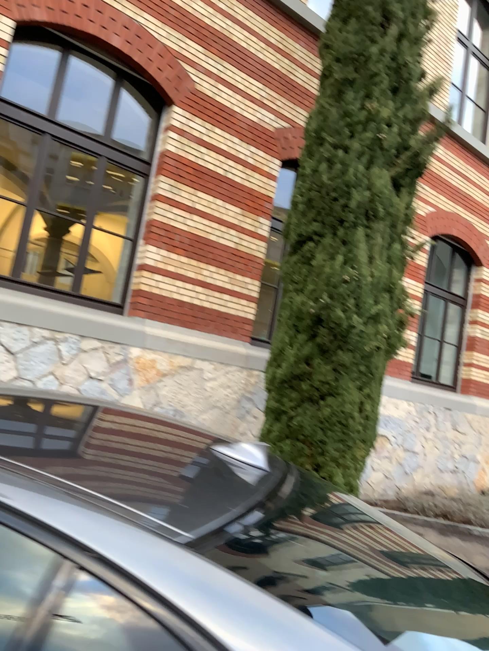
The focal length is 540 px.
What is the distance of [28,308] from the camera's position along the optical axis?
4996 mm

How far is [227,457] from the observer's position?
1.37m

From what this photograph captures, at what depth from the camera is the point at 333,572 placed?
49.1 inches

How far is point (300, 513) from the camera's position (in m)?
1.24

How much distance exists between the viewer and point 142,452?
3.88 feet

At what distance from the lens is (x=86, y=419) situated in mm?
1265

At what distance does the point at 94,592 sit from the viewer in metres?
0.80

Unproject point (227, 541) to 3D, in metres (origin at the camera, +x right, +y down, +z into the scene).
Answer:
(-0.03, 0.39, 0.94)

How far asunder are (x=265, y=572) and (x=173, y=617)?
0.18 m

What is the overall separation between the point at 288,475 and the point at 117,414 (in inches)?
18.1

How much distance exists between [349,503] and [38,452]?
84 centimetres

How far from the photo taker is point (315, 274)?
4.98 metres

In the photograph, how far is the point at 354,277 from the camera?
4969mm

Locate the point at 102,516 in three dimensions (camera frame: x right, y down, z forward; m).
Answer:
(-0.23, 0.32, 0.89)

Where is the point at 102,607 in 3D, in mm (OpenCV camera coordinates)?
(-204, 417, 781)
